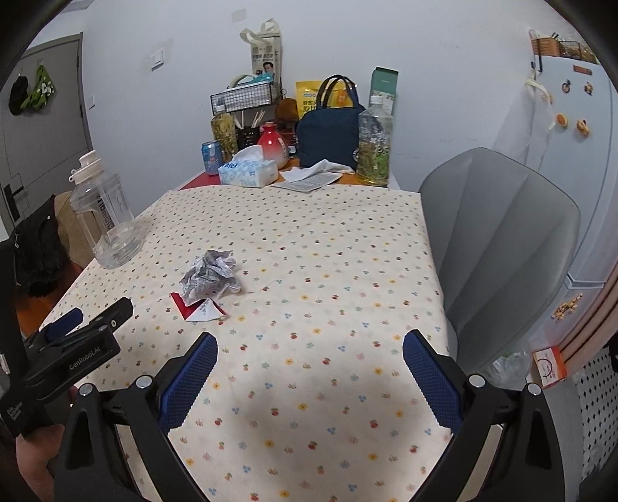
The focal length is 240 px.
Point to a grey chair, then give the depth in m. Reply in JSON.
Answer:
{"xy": [498, 239], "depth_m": 0.432}

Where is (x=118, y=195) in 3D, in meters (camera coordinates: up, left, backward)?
(0.129, 0.352, -0.322)

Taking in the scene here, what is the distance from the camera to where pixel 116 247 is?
343 mm

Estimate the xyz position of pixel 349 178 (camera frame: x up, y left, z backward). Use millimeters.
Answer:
(233, -111, -607)

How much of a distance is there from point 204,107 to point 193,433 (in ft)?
3.846

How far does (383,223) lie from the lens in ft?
1.371

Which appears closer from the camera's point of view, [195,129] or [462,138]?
[462,138]

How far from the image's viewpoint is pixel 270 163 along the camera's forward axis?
0.561 meters

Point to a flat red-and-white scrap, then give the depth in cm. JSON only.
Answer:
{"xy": [199, 307], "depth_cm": 27.4}

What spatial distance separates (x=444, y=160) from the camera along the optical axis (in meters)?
0.834

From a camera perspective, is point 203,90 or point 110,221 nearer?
point 110,221

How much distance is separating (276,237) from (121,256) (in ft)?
1.025

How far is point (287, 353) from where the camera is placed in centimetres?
23.4

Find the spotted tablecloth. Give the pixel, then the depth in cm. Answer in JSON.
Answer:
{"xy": [328, 251], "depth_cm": 36.1}

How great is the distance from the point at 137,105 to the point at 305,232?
132.9 centimetres

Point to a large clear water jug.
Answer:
[106, 220]

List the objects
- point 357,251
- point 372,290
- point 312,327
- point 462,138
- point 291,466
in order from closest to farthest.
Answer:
point 291,466
point 312,327
point 372,290
point 357,251
point 462,138

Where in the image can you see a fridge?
(560,135)

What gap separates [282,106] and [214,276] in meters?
0.807

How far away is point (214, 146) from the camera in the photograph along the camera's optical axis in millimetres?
640

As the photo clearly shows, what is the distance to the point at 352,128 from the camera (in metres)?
0.549

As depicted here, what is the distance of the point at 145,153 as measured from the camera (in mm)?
1019
